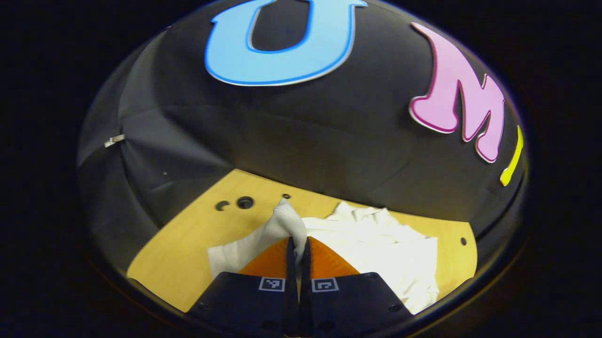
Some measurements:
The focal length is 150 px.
depth from camera for point x=217, y=87

Around 23.9 cm.

What distance is there between point x=341, y=138 and point x=263, y=122?

Around 16.2 cm.

Let me check the distance from point x=252, y=71 to point x=217, y=87.

Around 10.7 cm.

